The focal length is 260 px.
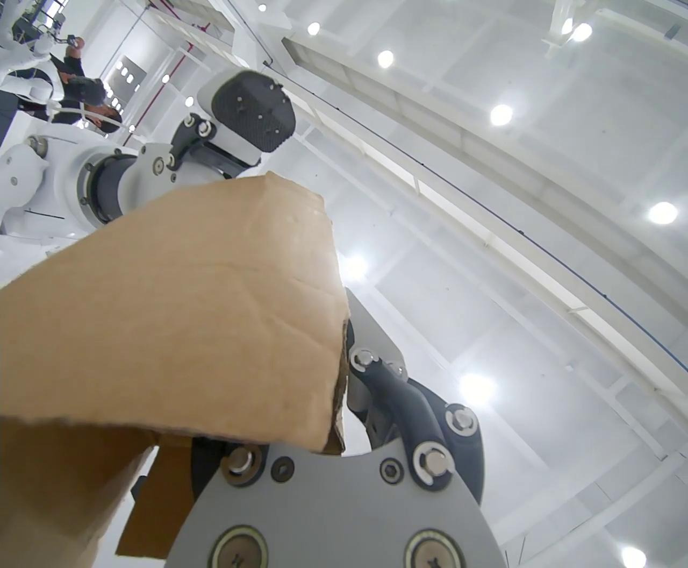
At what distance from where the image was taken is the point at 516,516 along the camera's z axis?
5183 mm

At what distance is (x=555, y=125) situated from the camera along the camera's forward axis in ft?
15.413

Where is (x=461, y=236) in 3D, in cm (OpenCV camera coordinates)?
(280.7, -119.9, 564.5)

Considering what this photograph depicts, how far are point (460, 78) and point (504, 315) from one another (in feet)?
18.096

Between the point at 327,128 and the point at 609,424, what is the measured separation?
9.831 m

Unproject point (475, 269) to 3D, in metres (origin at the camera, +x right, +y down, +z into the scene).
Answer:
(3.312, -0.501, 5.972)

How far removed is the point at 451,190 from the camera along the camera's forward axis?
4.833m

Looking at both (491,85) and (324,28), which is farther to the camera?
(324,28)

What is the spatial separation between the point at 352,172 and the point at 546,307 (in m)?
6.102

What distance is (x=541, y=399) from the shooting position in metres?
5.293

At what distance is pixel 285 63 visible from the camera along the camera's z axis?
707.6 centimetres

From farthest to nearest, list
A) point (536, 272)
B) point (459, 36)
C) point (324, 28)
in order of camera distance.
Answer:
point (324, 28) → point (459, 36) → point (536, 272)

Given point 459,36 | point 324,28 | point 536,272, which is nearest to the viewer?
point 536,272

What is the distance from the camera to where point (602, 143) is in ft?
14.215

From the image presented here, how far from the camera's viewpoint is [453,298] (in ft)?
20.652

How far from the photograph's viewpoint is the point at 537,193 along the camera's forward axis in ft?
15.619

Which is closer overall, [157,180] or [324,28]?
[157,180]

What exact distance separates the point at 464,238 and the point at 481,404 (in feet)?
12.458

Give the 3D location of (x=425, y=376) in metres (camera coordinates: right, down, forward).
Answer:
(2.273, 2.147, 6.409)

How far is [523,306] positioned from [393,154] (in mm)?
4391

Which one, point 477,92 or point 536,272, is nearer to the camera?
point 536,272

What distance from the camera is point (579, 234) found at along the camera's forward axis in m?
4.557

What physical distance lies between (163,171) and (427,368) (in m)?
7.001
